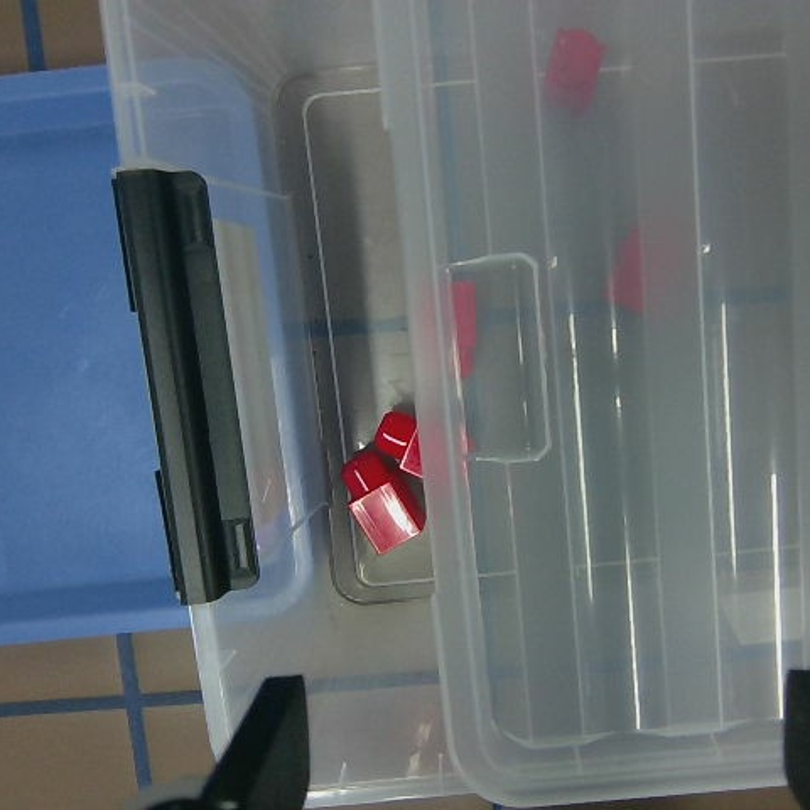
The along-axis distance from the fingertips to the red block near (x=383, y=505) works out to 30.6cm.
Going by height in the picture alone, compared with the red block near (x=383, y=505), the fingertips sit lower.
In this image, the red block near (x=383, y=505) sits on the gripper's left.
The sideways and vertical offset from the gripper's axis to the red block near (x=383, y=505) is 7.3cm left and 3.6cm down.
